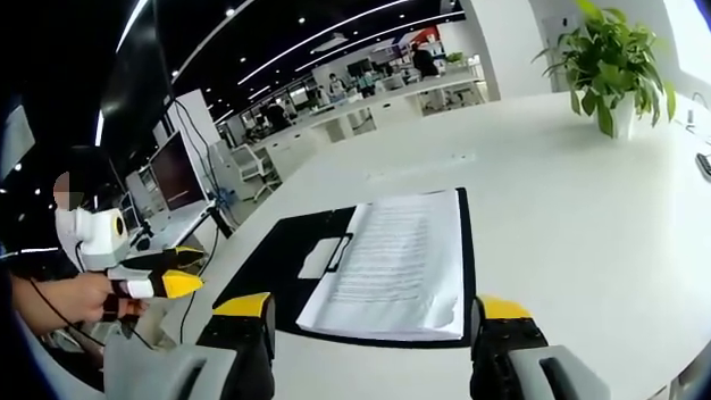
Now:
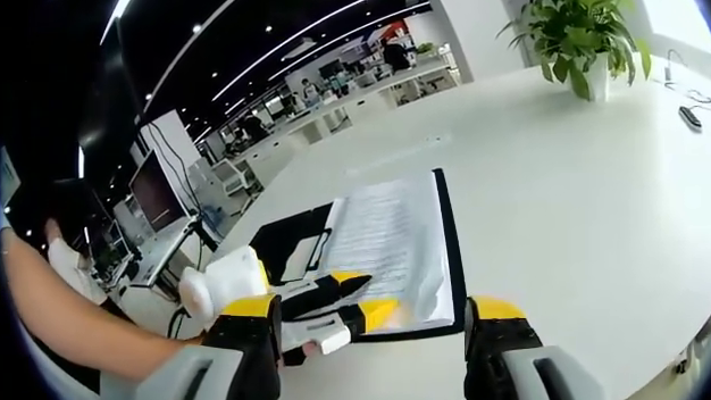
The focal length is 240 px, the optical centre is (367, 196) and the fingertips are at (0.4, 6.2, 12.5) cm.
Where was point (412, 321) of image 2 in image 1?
[425, 329]
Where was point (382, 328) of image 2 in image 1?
[395, 335]
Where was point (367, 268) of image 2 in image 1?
[385, 275]
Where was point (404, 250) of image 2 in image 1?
[422, 262]
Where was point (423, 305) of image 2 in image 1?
[437, 316]
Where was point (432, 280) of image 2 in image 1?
[447, 294]
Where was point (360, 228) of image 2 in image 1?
[381, 236]
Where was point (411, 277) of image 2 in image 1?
[427, 288]
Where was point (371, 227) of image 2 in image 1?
[392, 237]
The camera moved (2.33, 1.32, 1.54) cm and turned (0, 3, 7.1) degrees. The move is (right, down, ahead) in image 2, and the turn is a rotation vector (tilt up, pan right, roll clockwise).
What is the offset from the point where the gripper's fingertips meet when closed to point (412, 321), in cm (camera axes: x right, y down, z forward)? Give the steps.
In image 1: (425, 329)
Lens distortion: too large to triangulate
Depth by eye ≈ 20.6 cm
Right of the camera ≈ 4.4 cm
Down from the camera ≈ 12.0 cm
From the fingertips = (right, down, depth) - fingertips = (4.4, 12.0, 20.6) - (0.4, 6.2, 12.5) = (4.0, 5.8, 8.1) cm
Would the fingertips close on that exact spot? no
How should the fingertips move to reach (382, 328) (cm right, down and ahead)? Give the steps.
In image 1: (395, 335)
Lens distortion: too large to triangulate
Depth by eye ≈ 21.8 cm
Right of the camera ≈ 1.5 cm
Down from the camera ≈ 13.6 cm
From the fingertips = (right, down, depth) - fingertips = (1.5, 13.6, 21.8) - (0.4, 6.2, 12.5) = (1.1, 7.4, 9.3) cm
Would the fingertips close on that exact spot? no
